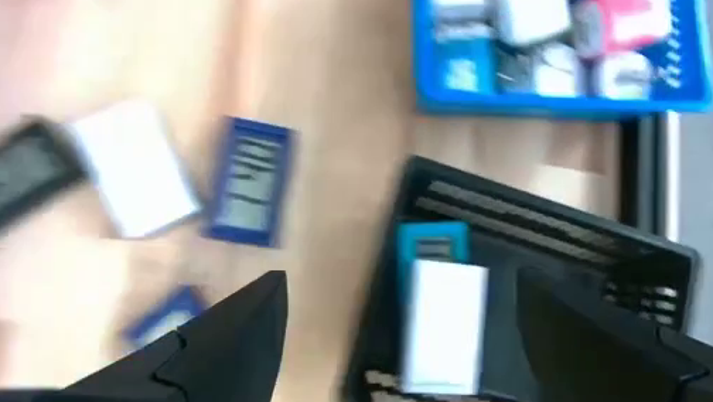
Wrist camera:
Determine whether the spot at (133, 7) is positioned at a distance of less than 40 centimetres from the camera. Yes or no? yes
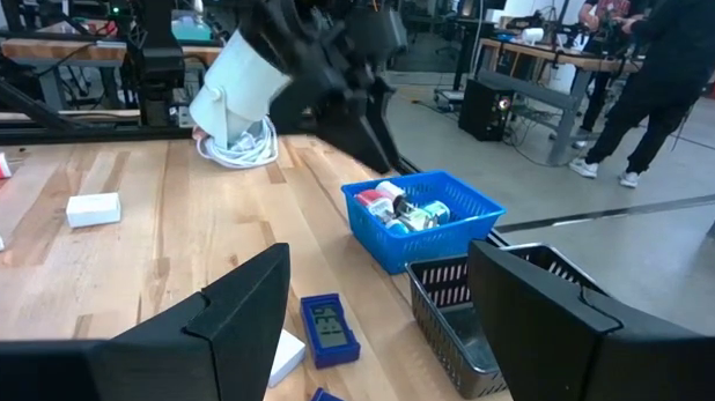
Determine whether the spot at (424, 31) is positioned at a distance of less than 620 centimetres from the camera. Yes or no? yes
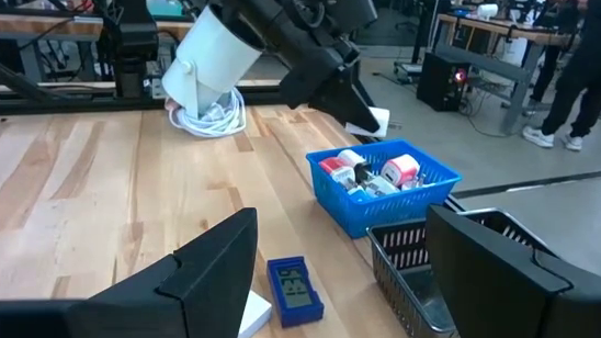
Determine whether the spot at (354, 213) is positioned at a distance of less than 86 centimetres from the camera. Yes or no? yes
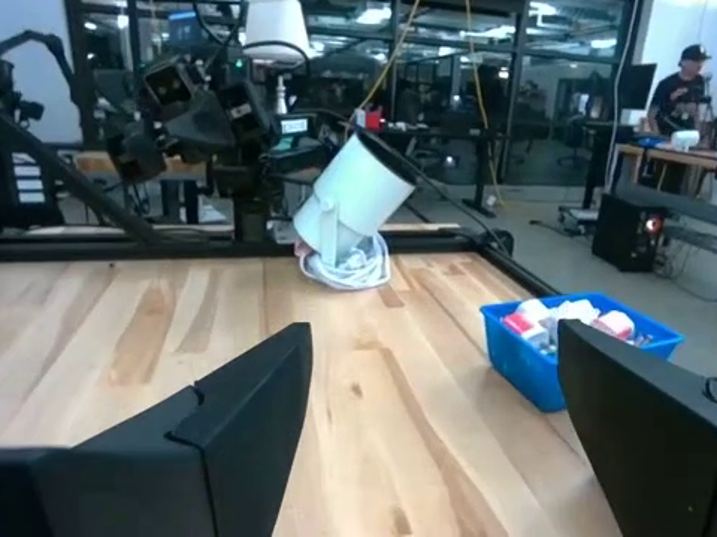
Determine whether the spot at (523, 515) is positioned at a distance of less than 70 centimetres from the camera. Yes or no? yes
